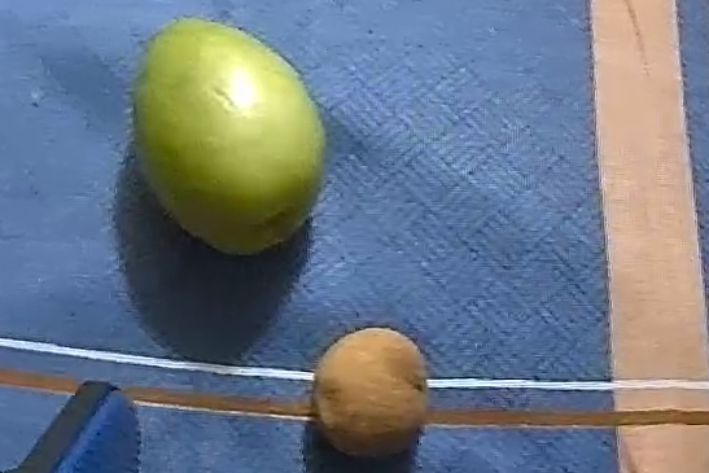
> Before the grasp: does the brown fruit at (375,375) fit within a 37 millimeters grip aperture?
yes
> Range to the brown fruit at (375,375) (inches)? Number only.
6
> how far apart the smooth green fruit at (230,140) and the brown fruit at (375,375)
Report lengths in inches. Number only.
2
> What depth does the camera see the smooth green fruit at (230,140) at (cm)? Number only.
15
